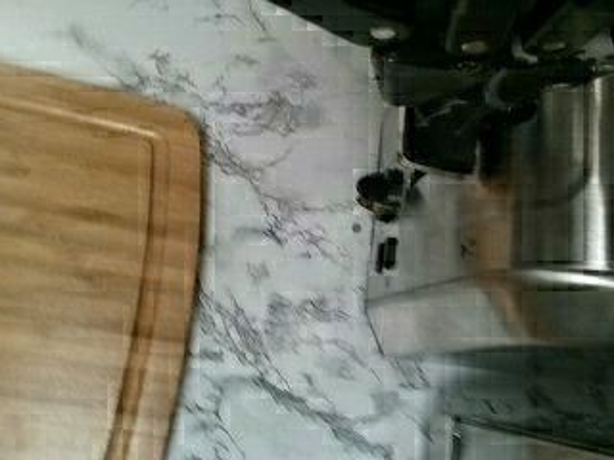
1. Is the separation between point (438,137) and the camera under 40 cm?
Yep.
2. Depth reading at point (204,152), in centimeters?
About 34.3 cm.
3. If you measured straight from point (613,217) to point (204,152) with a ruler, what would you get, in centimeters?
About 23.0 cm.
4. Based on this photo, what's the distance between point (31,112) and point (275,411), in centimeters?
About 20.2 cm.
